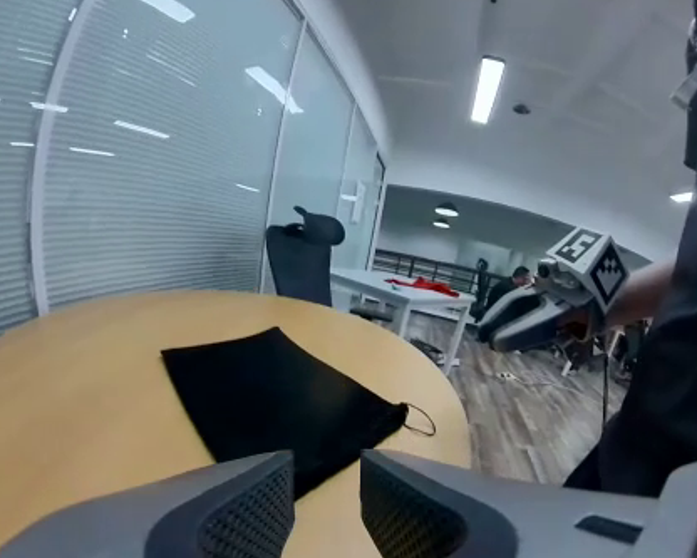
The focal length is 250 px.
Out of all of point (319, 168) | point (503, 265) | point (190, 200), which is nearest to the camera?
point (190, 200)

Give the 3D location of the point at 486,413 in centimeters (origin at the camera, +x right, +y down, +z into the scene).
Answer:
(102.1, 92.0, 155.3)

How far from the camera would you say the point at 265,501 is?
0.068 meters

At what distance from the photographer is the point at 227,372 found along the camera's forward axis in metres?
0.334

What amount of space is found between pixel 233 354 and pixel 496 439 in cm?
165.5

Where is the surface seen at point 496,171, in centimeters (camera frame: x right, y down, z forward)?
(237.6, -178.4, 380.2)

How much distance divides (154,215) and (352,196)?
2.291 m

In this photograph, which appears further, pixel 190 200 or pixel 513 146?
pixel 513 146

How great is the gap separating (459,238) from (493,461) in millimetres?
4326

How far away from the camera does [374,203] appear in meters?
3.860

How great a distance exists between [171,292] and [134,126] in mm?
563

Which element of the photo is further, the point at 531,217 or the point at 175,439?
the point at 531,217

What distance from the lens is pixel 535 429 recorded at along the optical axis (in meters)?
1.386

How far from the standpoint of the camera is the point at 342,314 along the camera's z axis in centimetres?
82.9

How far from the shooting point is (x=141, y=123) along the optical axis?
0.620 meters

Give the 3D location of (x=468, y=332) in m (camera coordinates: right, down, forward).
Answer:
(1.881, 0.784, 3.732)

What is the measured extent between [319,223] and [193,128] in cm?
64.5

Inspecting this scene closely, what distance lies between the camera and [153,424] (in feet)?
0.657

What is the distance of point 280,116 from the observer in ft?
4.303

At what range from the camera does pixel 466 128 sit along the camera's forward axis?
12.252ft

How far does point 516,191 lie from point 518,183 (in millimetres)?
138

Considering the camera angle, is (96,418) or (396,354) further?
(396,354)

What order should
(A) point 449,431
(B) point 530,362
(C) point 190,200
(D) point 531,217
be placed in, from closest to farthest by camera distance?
(A) point 449,431, (C) point 190,200, (B) point 530,362, (D) point 531,217
